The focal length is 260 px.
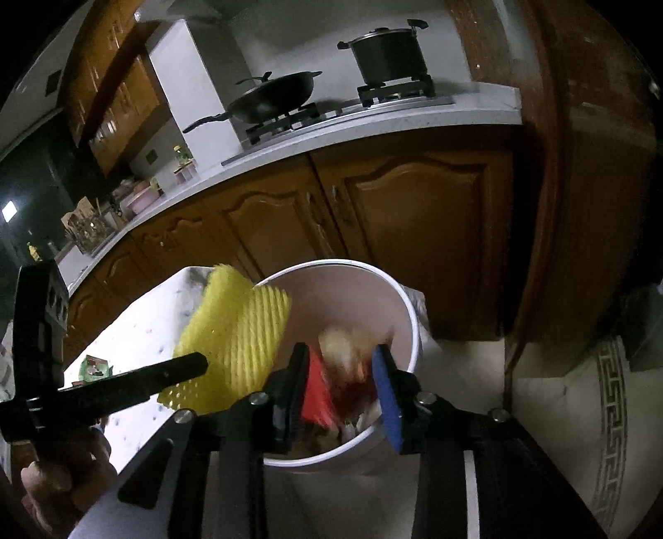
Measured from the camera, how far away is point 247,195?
693 millimetres

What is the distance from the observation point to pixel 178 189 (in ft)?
3.247

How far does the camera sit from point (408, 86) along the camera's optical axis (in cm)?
53.3

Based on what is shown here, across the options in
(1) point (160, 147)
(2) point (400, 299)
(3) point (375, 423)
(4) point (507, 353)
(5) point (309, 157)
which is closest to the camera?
(3) point (375, 423)

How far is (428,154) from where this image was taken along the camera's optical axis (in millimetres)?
453

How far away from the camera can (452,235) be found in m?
0.568

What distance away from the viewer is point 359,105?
25.19 inches

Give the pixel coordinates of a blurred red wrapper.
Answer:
(317, 394)

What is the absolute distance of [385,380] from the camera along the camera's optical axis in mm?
94

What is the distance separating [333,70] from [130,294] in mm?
1627

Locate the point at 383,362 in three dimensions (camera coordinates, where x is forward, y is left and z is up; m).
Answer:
(0.105, -0.020, -0.034)

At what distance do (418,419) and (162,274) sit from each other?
1.694 meters

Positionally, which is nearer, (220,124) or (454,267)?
(454,267)

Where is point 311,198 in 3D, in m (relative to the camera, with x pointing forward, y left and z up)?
(0.632, 0.066, 0.220)

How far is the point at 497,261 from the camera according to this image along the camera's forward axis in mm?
562

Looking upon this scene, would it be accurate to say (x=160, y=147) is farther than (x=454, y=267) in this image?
Yes

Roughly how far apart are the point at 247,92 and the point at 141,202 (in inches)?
58.50

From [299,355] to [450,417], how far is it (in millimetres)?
68
